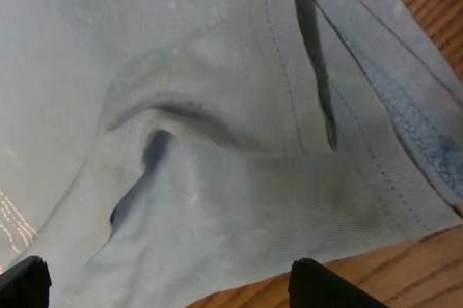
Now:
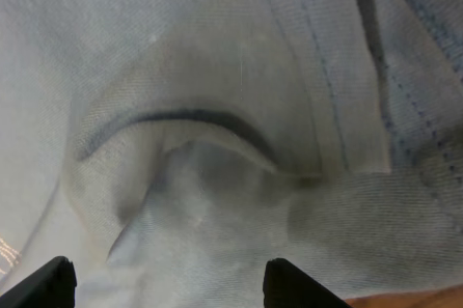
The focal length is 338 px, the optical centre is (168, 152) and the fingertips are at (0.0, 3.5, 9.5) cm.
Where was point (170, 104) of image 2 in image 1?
[181, 97]
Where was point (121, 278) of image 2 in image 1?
[123, 255]
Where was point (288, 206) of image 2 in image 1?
[261, 185]
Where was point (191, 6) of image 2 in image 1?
[203, 29]
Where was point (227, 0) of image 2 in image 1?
[227, 25]
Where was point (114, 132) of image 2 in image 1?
[137, 112]
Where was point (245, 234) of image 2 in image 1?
[229, 211]
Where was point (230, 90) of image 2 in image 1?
[224, 89]
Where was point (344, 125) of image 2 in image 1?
[297, 112]
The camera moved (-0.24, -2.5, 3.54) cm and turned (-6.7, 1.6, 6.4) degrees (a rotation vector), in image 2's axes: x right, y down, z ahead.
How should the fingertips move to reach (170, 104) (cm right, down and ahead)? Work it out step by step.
In image 1: (181, 97)
Lens distortion: small
Corrected for the turn = (181, 97) rotated by (6.7, -1.6, -6.4) degrees = (163, 55)
Shift in y = 55 - 104 = -49 px
Pixels from centre = 55 - 152 = -97 px
Depth = (focal length * move down - pixels from centre * move ahead) / shift = (338 * (-2.5) - (-97) * 3.54) / (-49) = (-845 - (-343.38)) / (-49) = -501.62 / (-49) = 10.2 cm
Right of the camera = (x - centre x) * depth / focal length = (170 - 168) * 10.2 / 338 = 0.1 cm
Down from the camera = (y - centre y) * depth / focal length = (104 - 152) * 10.2 / 338 = -1.4 cm
Offset = (right, down, depth) - fingertips = (0.1, -1.4, 10.2) - (0.0, 3.5, 9.5) = (0.1, -4.9, 0.7) cm
Between the fingers? no
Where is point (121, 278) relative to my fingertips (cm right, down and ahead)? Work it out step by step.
In image 1: (123, 255)
Lens distortion: small
Corrected for the turn = (123, 255) rotated by (6.7, -1.6, -6.4) degrees = (124, 218)
Shift in y = 218 - 278 = -60 px
Pixels from centre = 218 - 152 = 66 px
Depth = (focal length * move down - pixels from centre * move ahead) / shift = (338 * (-2.5) - 66 * 3.54) / (-60) = (-845 - 233.64) / (-60) = -1078.64 / (-60) = 18.0 cm
Right of the camera = (x - centre x) * depth / focal length = (121 - 168) * 18.0 / 338 = -2.5 cm
Down from the camera = (y - centre y) * depth / focal length = (278 - 152) * 18.0 / 338 = 6.7 cm
Offset = (right, down, depth) - fingertips = (-2.5, 6.7, 18.0) - (0.0, 3.5, 9.5) = (-2.5, 3.2, 8.5) cm
Between the fingers? no
